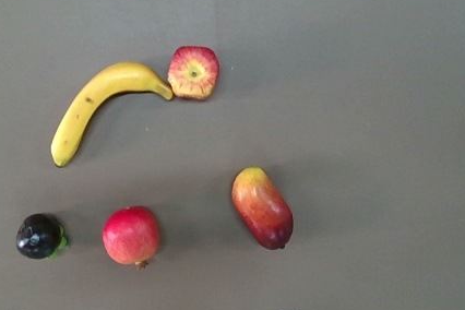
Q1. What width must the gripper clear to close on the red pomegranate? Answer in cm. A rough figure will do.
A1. 8 centimetres

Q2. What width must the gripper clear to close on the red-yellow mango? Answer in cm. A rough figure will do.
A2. 6 centimetres

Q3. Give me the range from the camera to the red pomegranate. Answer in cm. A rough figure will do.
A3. 56 centimetres

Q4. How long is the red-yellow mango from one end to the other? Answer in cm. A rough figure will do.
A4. 11 centimetres

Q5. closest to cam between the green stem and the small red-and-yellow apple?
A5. The small red-and-yellow apple

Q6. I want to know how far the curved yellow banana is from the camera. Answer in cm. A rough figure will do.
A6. 55 centimetres

